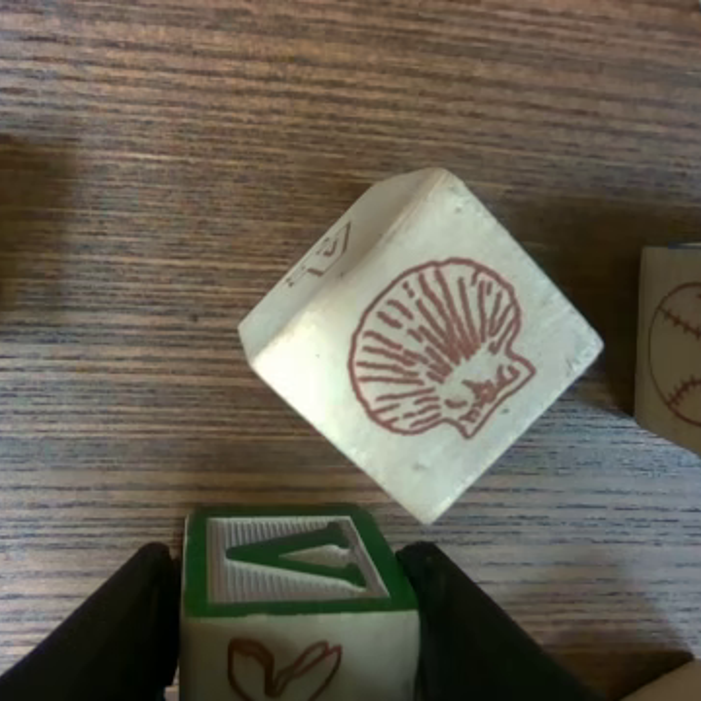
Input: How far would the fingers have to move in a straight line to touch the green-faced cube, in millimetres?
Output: 20 mm
